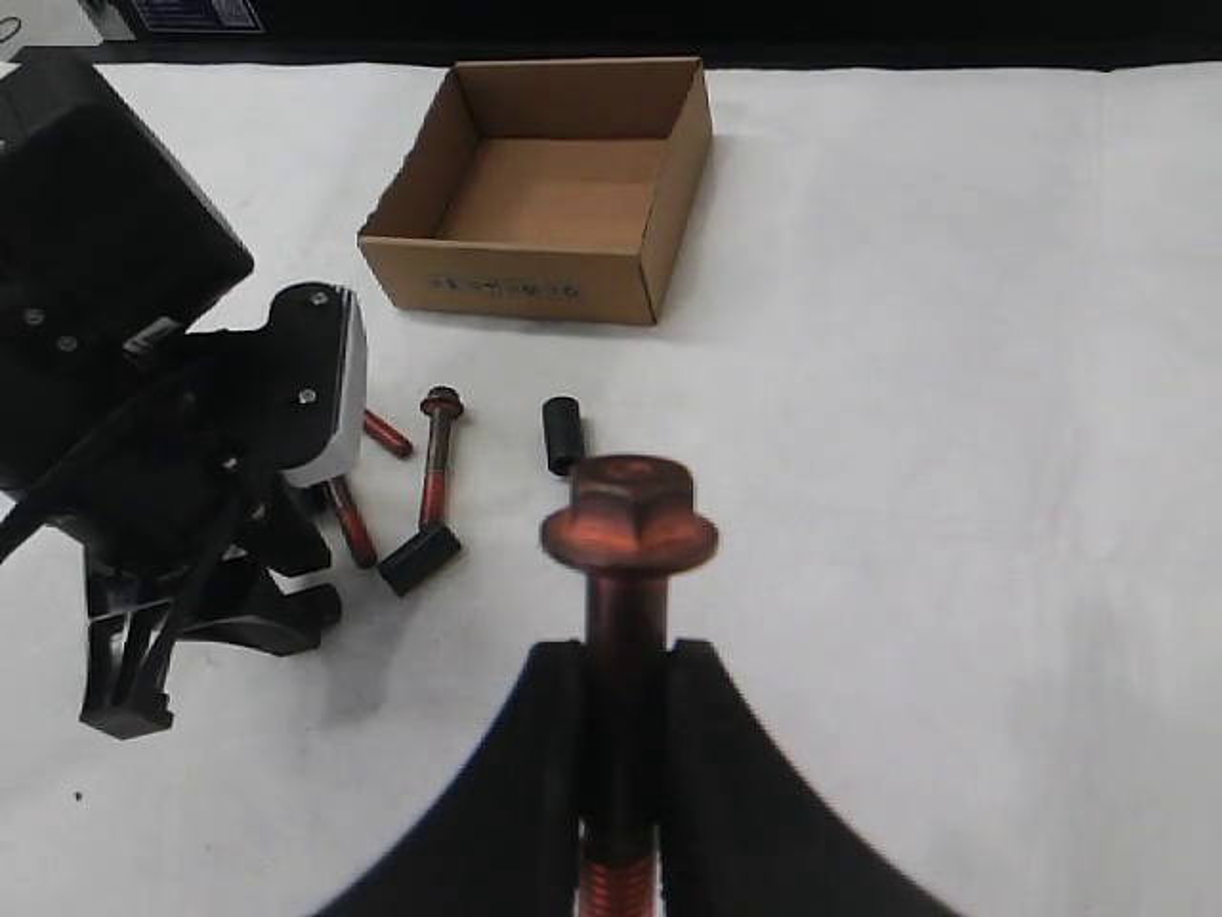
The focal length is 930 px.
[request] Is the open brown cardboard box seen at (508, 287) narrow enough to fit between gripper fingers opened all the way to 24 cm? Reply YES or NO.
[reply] YES
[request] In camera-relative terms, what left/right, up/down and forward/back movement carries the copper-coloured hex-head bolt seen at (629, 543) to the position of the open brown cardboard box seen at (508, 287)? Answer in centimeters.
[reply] 5.7 cm left, then 7.8 cm up, then 37.1 cm forward
